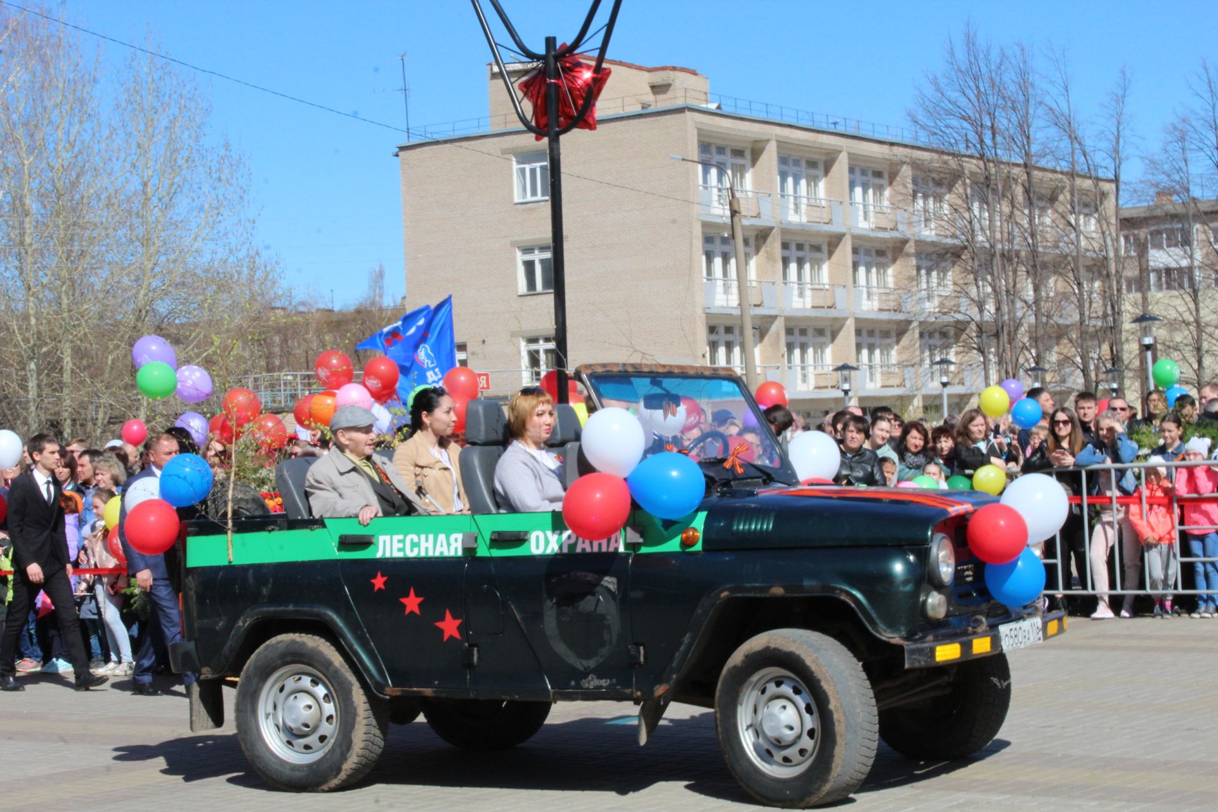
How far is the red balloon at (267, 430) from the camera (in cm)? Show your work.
Endpoints: (269, 413), (269, 451)
Actual size ≈ 30.1 cm
Size in pixels = 451 - 413 = 38 px
Focal length ≈ 1440 px
Distance from the camera = focal length * actual size / size in pixels = 1440 * 30.1 / 38 = 1140.6 cm
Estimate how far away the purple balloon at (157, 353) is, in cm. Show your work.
Endpoints: (131, 353), (175, 353)
Actual size ≈ 37.0 cm
Size in pixels = 175 - 131 = 44 px
Distance from the camera = focal length * actual size / size in pixels = 1440 * 37.0 / 44 = 1210.9 cm
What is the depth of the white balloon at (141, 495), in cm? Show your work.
Endpoints: (123, 500), (159, 484)
Actual size ≈ 31.2 cm
Size in pixels = sqrt((159 - 123)^2 + (500 - 484)^2) = 39 px
Distance from the camera = focal length * actual size / size in pixels = 1440 * 31.2 / 39 = 1152.0 cm
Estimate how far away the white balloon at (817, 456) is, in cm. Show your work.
Endpoints: (788, 455), (840, 455)
Actual size ≈ 31.0 cm
Size in pixels = 840 - 788 = 52 px
Distance from the camera = focal length * actual size / size in pixels = 1440 * 31.0 / 52 = 858.5 cm
